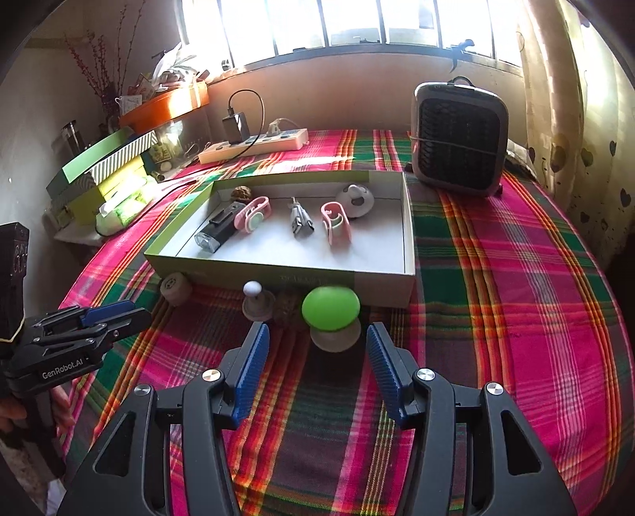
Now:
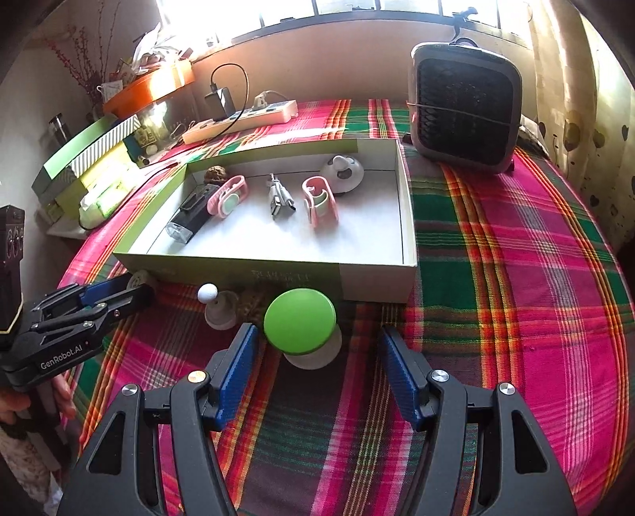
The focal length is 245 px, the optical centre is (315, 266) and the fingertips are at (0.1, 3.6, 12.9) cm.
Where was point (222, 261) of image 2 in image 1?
[254, 266]
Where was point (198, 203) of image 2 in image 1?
[226, 217]
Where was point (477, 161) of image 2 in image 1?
[469, 187]
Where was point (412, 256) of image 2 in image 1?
[412, 266]
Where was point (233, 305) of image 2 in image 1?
[269, 301]
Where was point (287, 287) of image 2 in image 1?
[313, 287]
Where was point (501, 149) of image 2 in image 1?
[490, 176]
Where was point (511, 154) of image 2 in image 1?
[498, 179]
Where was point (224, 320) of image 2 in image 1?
[262, 314]
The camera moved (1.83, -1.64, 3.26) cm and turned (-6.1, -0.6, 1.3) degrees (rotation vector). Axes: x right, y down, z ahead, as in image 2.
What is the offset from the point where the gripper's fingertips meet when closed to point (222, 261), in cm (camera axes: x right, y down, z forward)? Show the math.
In image 1: (254, 266)
Lens distortion: too large to triangulate
Estimated depth ≈ 13.6 cm
Right of the camera ≈ -5.5 cm
Down from the camera ≈ -0.3 cm
Offset = (right, down, depth) - fingertips = (-5.5, -0.3, 13.6) - (0.1, 3.6, 12.9) = (-5.6, -3.9, 0.7) cm
Between the fingers? no
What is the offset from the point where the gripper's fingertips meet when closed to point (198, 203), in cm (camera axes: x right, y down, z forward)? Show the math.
In image 1: (226, 217)
Lens distortion: too large to triangulate
Estimated depth ≈ 20.9 cm
Right of the camera ≈ -11.2 cm
Down from the camera ≈ -6.1 cm
Offset = (right, down, depth) - fingertips = (-11.2, -6.1, 20.9) - (0.1, 3.6, 12.9) = (-11.3, -9.7, 8.0) cm
Between the fingers? no
